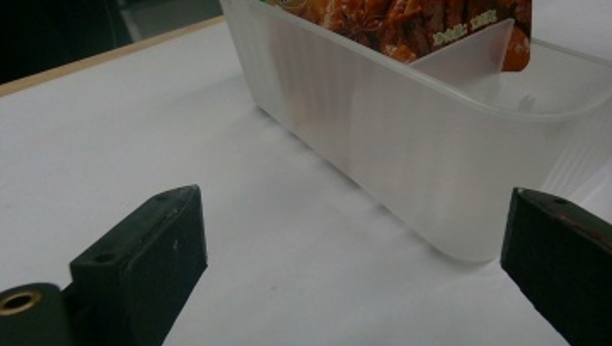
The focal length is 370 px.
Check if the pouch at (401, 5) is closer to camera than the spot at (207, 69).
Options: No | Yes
Yes
